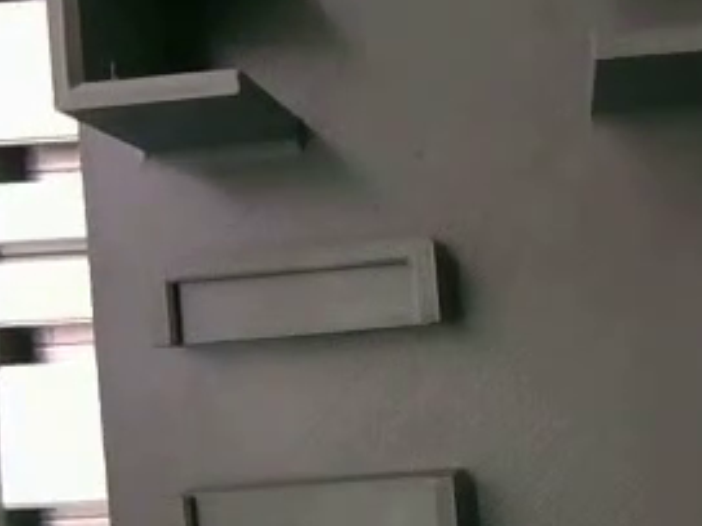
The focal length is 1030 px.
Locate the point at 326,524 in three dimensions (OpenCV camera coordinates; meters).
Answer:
(-0.005, 0.052, 0.204)

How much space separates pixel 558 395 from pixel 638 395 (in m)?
0.02

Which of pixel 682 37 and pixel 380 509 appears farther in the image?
pixel 380 509

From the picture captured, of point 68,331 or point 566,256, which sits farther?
point 68,331

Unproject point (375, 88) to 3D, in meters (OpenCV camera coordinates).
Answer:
(0.006, -0.036, 0.218)

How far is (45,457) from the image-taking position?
23.4 centimetres

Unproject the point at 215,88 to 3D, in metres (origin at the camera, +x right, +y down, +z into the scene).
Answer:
(-0.022, -0.029, 0.184)

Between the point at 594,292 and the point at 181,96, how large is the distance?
0.09m

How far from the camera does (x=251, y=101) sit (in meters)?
0.19

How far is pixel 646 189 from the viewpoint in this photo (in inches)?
8.07

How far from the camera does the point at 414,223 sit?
214 millimetres

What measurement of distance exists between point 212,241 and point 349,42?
5.0 cm

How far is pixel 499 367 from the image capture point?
208 mm

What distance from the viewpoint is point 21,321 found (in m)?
0.24

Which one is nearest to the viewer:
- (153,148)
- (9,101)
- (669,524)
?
(669,524)

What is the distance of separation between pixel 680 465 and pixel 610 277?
4.1 centimetres

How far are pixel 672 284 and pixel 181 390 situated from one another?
0.342 feet

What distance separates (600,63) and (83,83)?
89 millimetres

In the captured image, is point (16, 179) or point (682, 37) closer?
point (682, 37)

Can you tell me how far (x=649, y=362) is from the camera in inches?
7.96

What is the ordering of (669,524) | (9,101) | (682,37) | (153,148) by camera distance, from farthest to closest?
(9,101) > (153,148) > (669,524) > (682,37)

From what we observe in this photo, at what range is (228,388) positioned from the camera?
0.22 meters

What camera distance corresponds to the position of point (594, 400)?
0.20m
